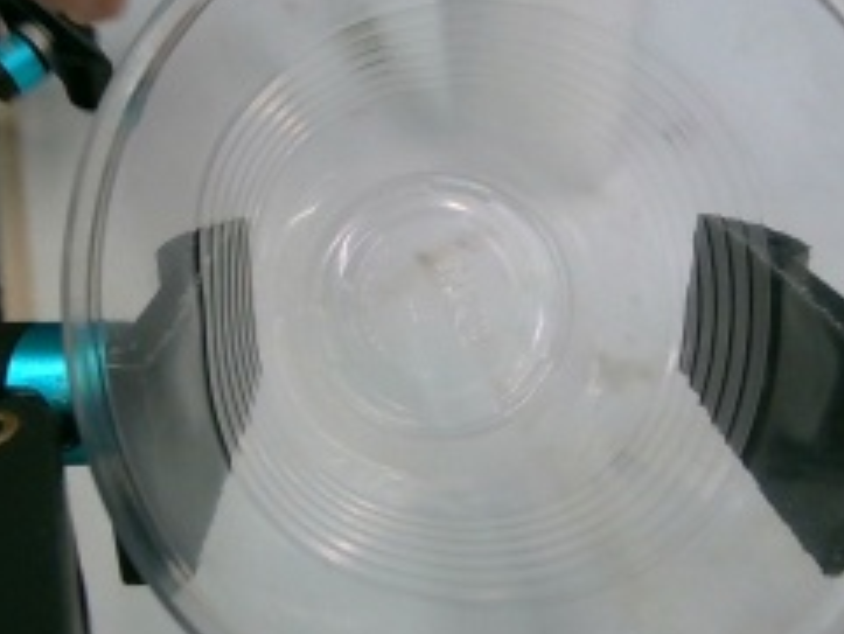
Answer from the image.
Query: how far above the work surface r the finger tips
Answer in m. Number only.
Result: 0.125
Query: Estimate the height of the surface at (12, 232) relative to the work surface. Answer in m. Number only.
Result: 0.000
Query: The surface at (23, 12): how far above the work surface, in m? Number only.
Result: 0.111
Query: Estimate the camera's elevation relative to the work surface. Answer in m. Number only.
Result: 0.215
